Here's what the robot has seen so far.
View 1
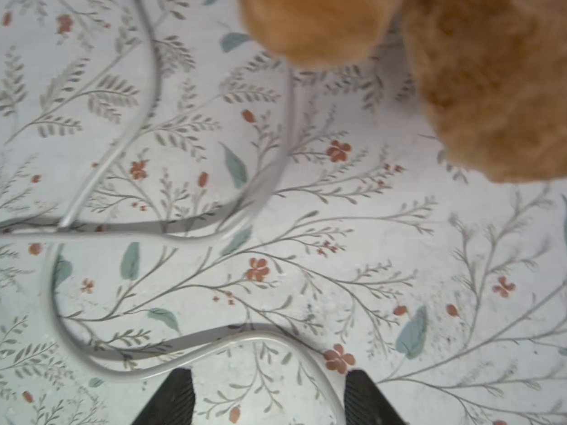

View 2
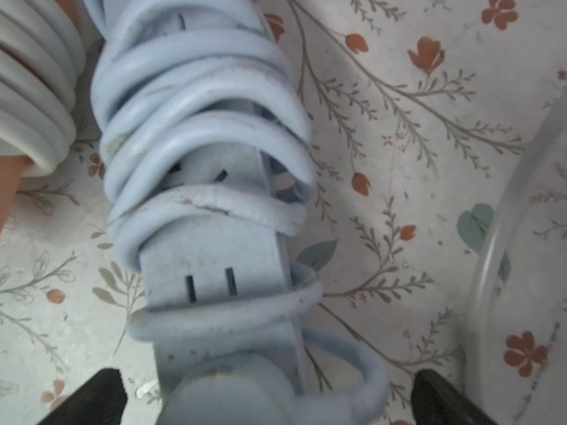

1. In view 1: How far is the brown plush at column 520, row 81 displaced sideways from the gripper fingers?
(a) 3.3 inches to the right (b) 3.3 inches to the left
a
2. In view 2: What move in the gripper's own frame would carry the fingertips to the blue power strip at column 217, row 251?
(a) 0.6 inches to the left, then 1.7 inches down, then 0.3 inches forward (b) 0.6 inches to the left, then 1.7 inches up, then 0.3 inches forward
b
